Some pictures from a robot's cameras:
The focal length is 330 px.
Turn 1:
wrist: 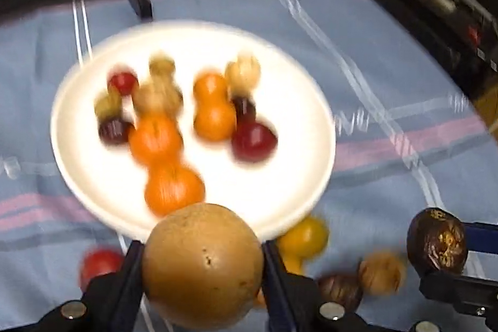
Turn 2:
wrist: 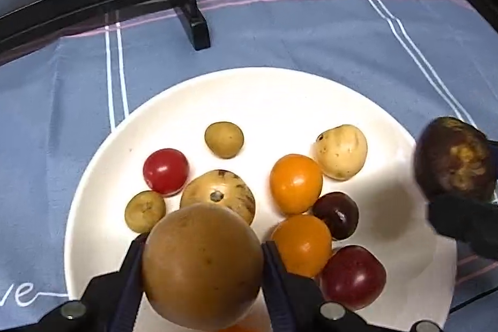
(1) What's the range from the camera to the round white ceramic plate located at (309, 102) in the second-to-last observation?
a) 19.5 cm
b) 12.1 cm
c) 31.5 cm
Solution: c
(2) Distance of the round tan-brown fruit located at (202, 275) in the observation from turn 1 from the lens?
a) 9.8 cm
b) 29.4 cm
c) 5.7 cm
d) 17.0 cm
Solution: a
